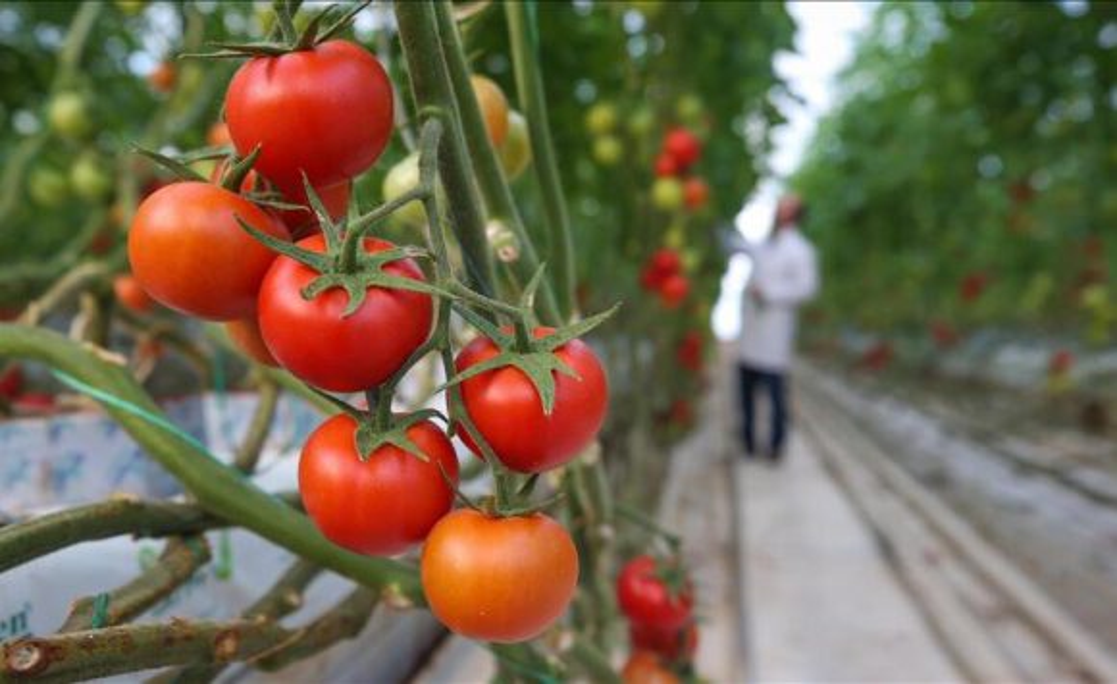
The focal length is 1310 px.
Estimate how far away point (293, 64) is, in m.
0.493
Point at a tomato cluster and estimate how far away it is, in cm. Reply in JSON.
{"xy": [372, 336], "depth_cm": 47.9}
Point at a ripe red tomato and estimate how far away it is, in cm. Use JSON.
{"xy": [336, 334], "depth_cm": 47.3}
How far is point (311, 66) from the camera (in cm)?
49.1
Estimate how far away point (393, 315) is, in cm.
48.2
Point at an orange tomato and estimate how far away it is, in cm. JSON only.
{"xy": [499, 575], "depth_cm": 50.8}
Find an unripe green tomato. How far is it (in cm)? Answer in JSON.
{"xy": [403, 185], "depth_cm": 65.4}
